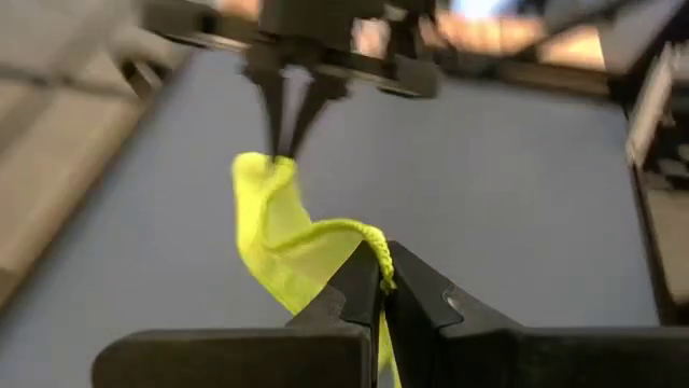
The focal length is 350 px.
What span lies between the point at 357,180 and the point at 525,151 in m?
0.26

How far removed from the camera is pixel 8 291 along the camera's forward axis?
1.384 feet

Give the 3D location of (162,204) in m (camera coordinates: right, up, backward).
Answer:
(-0.258, -0.010, -0.483)

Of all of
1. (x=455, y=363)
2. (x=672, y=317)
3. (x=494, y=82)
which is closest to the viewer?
(x=455, y=363)

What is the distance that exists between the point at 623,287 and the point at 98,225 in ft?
2.23

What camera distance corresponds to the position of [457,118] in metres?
0.57

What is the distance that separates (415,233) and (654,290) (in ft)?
0.96

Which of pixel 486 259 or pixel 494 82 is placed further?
pixel 494 82

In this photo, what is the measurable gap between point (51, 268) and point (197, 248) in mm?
184

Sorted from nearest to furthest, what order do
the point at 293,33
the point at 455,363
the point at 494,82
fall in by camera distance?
1. the point at 455,363
2. the point at 293,33
3. the point at 494,82

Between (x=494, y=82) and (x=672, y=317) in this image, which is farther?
(x=494, y=82)

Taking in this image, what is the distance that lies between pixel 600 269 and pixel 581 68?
336mm

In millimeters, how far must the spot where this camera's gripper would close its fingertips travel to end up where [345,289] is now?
38

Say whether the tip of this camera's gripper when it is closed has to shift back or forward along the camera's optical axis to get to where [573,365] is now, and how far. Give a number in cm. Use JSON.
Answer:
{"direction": "back", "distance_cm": 7.4}

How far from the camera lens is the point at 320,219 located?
18.56 inches

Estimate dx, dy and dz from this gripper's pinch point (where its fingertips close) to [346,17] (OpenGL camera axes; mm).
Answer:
(-11, 124, -94)

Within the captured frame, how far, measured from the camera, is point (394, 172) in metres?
0.51

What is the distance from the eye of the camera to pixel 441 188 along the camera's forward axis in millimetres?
498

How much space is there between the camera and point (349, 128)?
0.56 meters

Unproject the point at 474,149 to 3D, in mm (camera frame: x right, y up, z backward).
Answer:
(195, 74, -534)

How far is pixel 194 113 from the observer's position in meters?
0.57

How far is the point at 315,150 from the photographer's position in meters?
0.53

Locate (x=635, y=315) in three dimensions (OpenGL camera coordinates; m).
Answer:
(0.336, -0.137, -0.401)

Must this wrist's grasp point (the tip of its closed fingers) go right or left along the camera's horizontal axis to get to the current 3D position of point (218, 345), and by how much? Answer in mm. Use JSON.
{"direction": "left", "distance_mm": 23}

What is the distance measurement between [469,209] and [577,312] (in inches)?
6.78

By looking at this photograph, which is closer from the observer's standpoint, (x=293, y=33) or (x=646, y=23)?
(x=293, y=33)

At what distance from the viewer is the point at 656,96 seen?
50.0 centimetres
